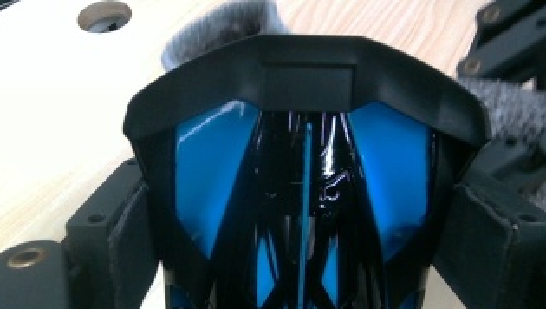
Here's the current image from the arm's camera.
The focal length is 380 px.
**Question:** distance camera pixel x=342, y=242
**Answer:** Depth: 7.7 centimeters.

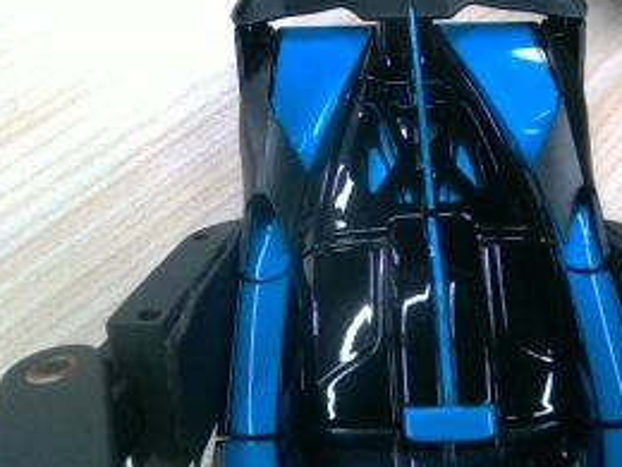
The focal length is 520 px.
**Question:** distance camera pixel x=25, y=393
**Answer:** Depth: 5.9 centimeters.

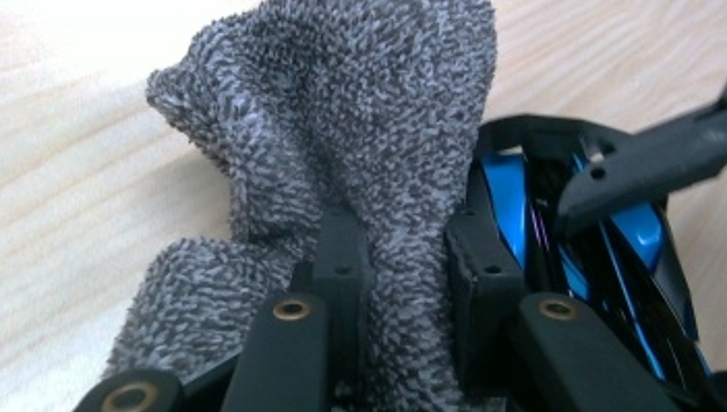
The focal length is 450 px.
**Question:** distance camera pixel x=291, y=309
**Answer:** Depth: 6.3 centimeters.

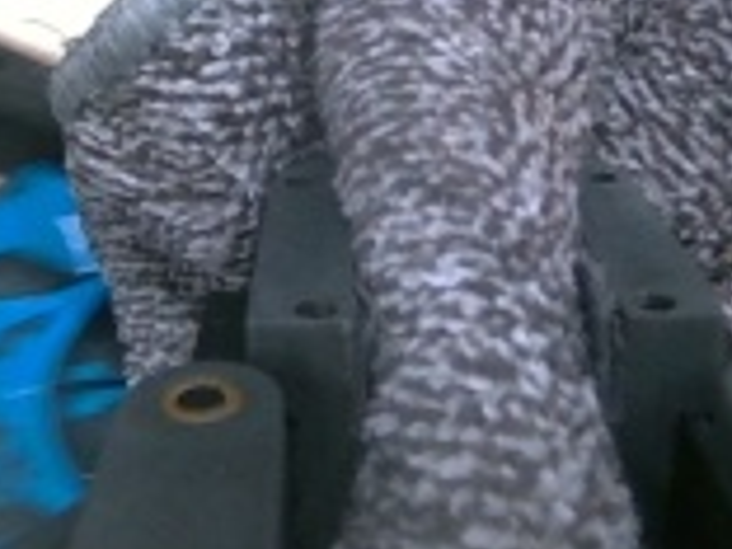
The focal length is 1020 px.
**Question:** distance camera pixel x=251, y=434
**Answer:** Depth: 6.4 centimeters.

